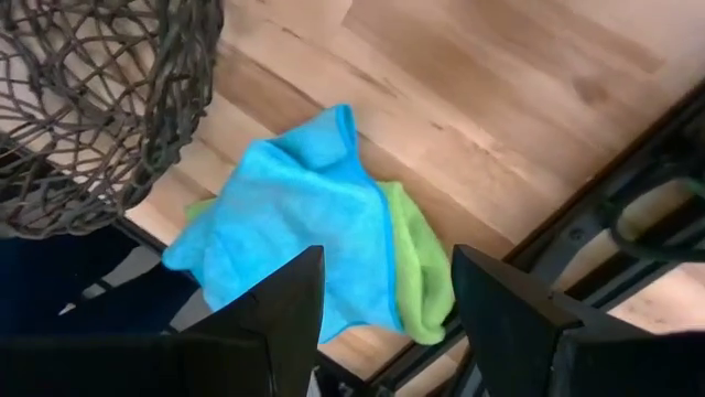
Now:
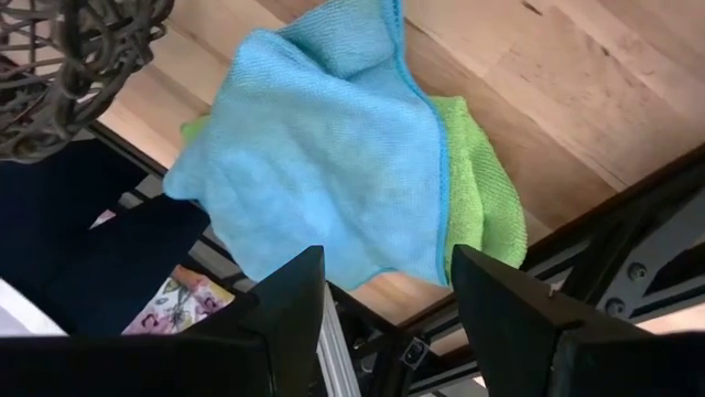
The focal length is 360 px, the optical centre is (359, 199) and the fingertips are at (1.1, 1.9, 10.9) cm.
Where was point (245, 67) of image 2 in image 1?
[249, 165]
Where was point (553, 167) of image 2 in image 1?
[468, 228]
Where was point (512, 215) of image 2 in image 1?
[441, 265]
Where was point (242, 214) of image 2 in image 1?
[234, 278]
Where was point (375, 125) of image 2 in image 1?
[338, 202]
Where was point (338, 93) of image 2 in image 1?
[312, 181]
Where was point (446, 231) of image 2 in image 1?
[395, 280]
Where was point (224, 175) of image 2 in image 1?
[222, 245]
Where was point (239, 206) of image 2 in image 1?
[232, 271]
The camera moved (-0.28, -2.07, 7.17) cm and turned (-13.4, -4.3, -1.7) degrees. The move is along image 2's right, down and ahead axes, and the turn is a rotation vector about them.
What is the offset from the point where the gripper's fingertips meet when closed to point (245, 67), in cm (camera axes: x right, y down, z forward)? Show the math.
In image 1: (249, 165)
Lens distortion: small
Without the rotation = (249, 165) rotated by (13.4, 4.3, 1.7) degrees = (276, 75)
Shift in x = 276 - 245 = 31 px
Pixels from centre = 276 - 359 = -83 px
Depth = (focal length * move right - pixels from centre * move ahead) / shift = (360 * (-0.28) - (-83) * 7.17) / 31 = (-100.8 - (-595.11)) / 31 = 494.31 / 31 = 15.9 cm
Right of the camera = (x - centre x) * depth / focal length = (245 - 359) * 15.9 / 360 = -5.0 cm
Down from the camera = (y - centre y) * depth / focal length = (67 - 199) * 15.9 / 360 = -5.8 cm
Offset = (right, down, depth) - fingertips = (-5.0, -5.8, 15.9) - (1.1, 1.9, 10.9) = (-6.1, -7.7, 5.0) cm
Between the fingers? no
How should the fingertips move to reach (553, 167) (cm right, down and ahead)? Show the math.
In image 1: (468, 228)
Lens distortion: small
Without the rotation = (468, 228) rotated by (13.4, 4.3, 1.7) degrees = (500, 147)
Shift in x = 500 - 553 = -53 px
Pixels from centre = 500 - 359 = 141 px
Depth = (focal length * move right - pixels from centre * move ahead) / shift = (360 * (-0.28) - 141 * 7.17) / (-53) = (-100.8 - 1010.97) / (-53) = -1111.77 / (-53) = 21.0 cm
Right of the camera = (x - centre x) * depth / focal length = (553 - 359) * 21.0 / 360 = 11.3 cm
Down from the camera = (y - centre y) * depth / focal length = (167 - 199) * 21.0 / 360 = -1.9 cm
Offset = (right, down, depth) - fingertips = (11.3, -1.9, 21.0) - (1.1, 1.9, 10.9) = (10.2, -3.8, 10.1) cm
Between the fingers? no
